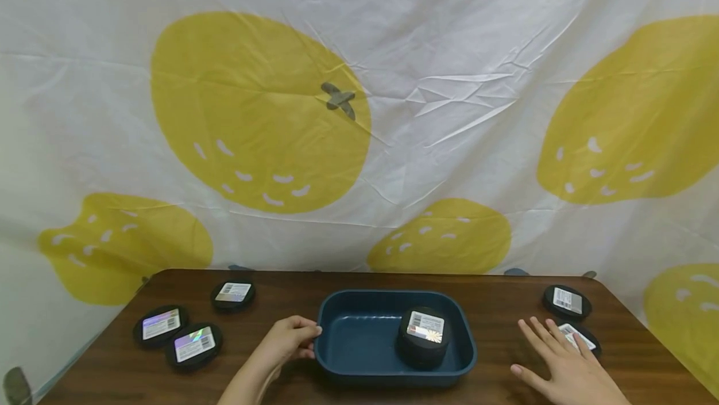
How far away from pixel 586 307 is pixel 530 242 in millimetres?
166

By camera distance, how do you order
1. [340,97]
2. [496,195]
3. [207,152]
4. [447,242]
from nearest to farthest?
[340,97] → [207,152] → [496,195] → [447,242]

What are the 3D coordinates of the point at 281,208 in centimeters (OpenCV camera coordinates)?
(-13.8, 1.2, 52.4)

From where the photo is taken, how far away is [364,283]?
2.153ft

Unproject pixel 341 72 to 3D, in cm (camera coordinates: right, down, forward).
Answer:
(-2.3, -18.8, 39.0)

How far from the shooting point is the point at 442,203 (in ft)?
1.741

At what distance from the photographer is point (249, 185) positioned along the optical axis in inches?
19.62

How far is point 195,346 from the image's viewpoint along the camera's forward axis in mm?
476

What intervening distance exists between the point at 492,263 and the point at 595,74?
417 millimetres

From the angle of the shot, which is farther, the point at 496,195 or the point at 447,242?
the point at 447,242

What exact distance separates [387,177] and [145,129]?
38.0cm

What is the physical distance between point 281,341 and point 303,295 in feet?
0.756

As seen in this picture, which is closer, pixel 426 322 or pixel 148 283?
pixel 426 322

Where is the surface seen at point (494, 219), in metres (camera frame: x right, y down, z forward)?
(0.260, 0.036, 0.565)

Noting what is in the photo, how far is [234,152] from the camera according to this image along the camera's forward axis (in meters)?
0.459

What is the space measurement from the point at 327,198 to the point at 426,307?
27.1 centimetres

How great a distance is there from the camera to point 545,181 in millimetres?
522

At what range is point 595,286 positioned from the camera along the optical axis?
2.128 feet

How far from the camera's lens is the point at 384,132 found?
447mm

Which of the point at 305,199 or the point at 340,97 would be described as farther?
the point at 305,199

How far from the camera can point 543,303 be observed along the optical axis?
1.920 feet

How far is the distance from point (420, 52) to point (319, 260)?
0.461 m

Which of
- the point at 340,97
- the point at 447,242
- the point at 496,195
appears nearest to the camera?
the point at 340,97
